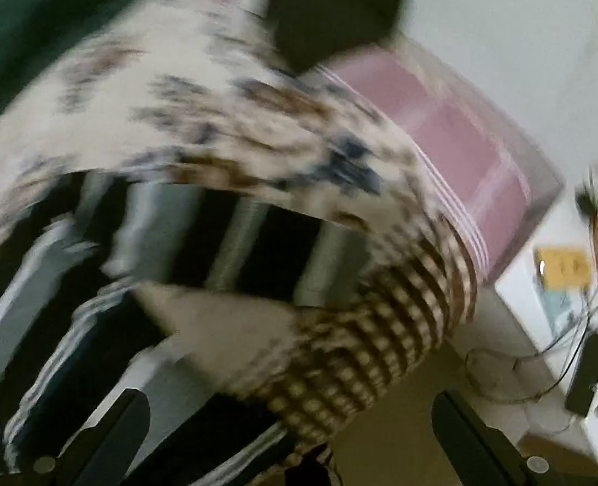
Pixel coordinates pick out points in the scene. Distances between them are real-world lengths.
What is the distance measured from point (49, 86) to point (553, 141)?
3.316 feet

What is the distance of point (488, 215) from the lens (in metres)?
0.418

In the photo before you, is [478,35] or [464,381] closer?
[478,35]

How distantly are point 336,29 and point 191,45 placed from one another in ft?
0.963

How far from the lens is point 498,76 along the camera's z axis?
0.456 m

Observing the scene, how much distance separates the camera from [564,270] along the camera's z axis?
449 mm

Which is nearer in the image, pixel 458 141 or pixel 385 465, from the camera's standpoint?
pixel 458 141

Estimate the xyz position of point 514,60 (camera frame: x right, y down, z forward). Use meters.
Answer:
(0.345, -0.313, 0.408)

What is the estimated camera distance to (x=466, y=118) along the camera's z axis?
0.472m

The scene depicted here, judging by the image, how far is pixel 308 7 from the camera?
0.425 m

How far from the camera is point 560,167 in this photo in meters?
0.459

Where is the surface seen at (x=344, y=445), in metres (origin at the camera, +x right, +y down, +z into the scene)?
(0.123, 0.524, 0.763)

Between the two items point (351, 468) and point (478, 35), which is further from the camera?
point (351, 468)

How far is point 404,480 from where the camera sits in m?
0.722

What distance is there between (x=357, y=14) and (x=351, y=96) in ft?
0.453

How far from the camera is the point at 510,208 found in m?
0.422

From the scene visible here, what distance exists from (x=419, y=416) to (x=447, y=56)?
850 mm
